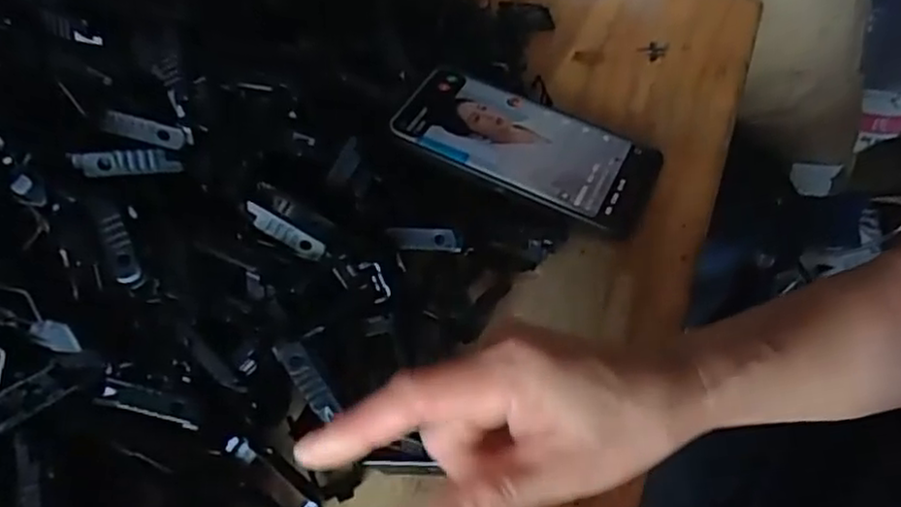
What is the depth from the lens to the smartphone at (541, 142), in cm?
43.2
